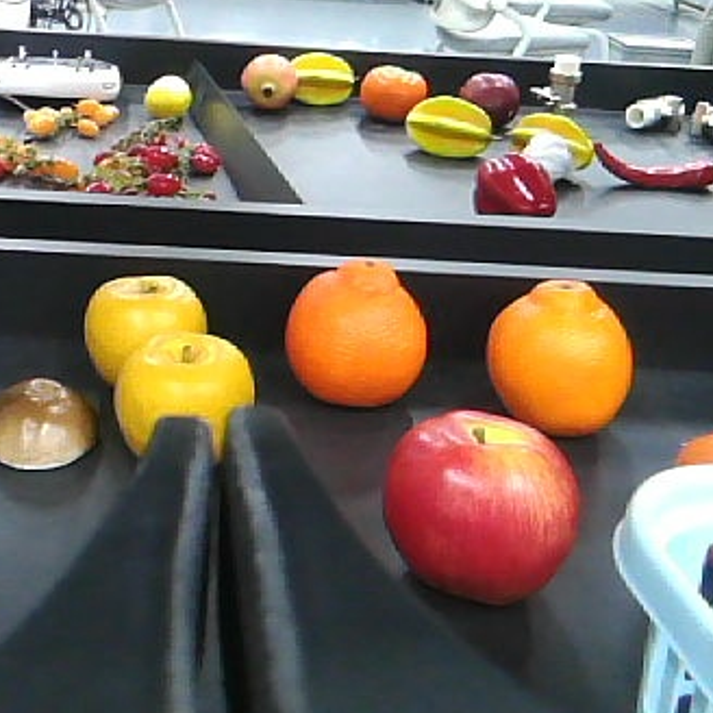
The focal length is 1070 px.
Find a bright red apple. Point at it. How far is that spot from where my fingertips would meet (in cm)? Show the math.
Where the fingertips would meet: pixel (224, 480), depth ~ 12.0 cm
Bright red apple: pixel (483, 498), depth ~ 50.3 cm
Ahead = object depth - fingertip depth = 50.3 - 12.0 = 38.3 cm
Right of the fingertips ~ 12.1 cm
Down from the fingertips ~ 10.4 cm
Distance = sqrt(ahead**2 + right**2 + down**2) = sqrt(38.3**2 + 12.1**2 + 10.4**2) = 41.5 cm
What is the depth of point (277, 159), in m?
1.218
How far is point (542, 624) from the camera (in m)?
0.525
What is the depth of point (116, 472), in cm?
61.9
